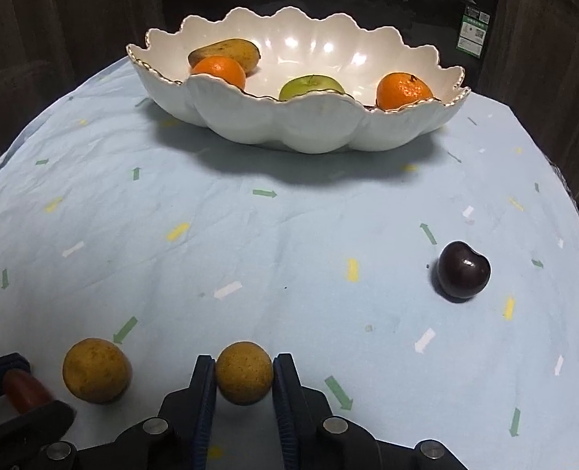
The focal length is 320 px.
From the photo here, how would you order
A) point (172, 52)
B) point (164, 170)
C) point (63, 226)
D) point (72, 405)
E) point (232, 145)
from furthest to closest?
point (172, 52) > point (232, 145) > point (164, 170) > point (63, 226) > point (72, 405)

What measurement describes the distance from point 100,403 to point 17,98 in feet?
1.53

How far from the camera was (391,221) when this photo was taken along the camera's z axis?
0.19m

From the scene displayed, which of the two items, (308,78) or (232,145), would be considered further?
(232,145)

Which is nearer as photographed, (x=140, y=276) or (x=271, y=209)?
(x=140, y=276)

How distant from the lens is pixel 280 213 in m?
0.18

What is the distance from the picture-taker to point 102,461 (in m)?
0.06

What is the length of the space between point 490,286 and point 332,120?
0.414 feet

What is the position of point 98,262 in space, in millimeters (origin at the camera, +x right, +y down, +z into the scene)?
(-100, 12, 150)

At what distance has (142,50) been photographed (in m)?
0.23

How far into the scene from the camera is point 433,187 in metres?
0.22

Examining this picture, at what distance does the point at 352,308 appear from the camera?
0.15m

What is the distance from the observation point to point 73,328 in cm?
12.3

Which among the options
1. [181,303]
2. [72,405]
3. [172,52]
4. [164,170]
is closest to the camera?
[72,405]

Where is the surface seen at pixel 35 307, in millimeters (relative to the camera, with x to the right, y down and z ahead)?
(-129, 33, 127)

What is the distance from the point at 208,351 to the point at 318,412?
59 millimetres

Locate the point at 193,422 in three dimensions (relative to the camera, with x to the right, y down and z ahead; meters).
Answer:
(-0.025, 0.050, 0.075)

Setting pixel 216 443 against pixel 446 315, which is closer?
pixel 216 443

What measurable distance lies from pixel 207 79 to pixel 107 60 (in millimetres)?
498

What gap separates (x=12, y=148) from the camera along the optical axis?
21.6 centimetres

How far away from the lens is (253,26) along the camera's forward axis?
0.33 meters

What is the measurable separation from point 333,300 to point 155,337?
0.08 meters

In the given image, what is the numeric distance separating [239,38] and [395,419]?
37.7cm
